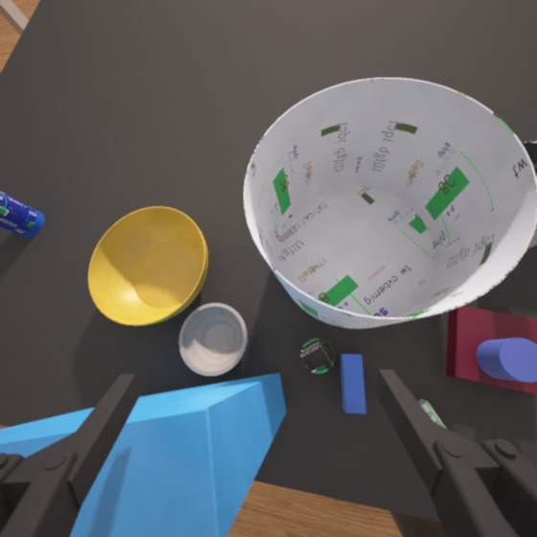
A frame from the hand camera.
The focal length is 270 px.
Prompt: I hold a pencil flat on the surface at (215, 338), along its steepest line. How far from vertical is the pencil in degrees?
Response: ~90°

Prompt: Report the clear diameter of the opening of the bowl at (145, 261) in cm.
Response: ~16 cm

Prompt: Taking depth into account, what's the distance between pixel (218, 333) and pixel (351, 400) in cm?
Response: ~18 cm

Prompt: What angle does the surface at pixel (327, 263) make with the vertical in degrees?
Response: ~90°

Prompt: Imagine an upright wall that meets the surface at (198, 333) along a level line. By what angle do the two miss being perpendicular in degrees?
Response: ~44°

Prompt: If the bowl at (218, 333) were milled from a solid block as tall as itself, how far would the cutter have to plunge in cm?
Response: ~3 cm

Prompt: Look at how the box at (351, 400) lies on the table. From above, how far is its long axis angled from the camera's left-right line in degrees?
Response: ~89°

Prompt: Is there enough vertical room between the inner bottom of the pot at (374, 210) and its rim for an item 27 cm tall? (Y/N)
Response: N

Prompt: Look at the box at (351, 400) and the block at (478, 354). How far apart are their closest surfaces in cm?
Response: ~10 cm

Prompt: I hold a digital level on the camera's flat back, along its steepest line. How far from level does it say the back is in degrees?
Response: ~20°

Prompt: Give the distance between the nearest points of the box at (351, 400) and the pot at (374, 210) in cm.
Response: ~3 cm

